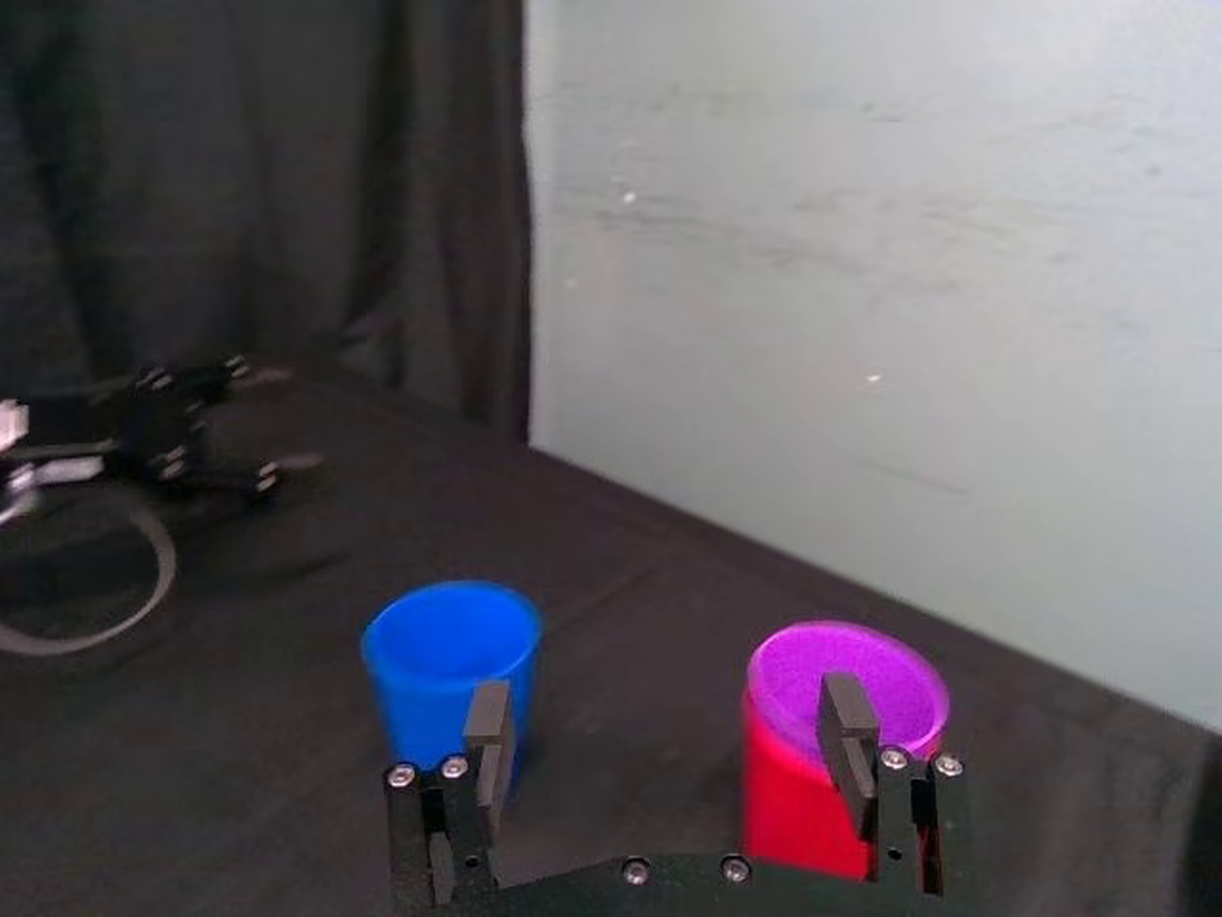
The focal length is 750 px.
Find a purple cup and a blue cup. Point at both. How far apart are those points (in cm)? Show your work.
Purple cup: pixel (787, 669), depth ~ 28.0 cm
Blue cup: pixel (447, 639), depth ~ 32.1 cm
Difference across the image ~ 13.6 cm
Depth difference = 32.1 - 28.0 = 4.1 cm
Total distance = sqrt(difference across the image**2 + depth difference**2) = sqrt(13.6**2 + 4.1**2) = 14.2 cm
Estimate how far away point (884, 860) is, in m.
0.136
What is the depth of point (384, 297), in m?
0.907
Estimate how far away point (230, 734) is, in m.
0.340
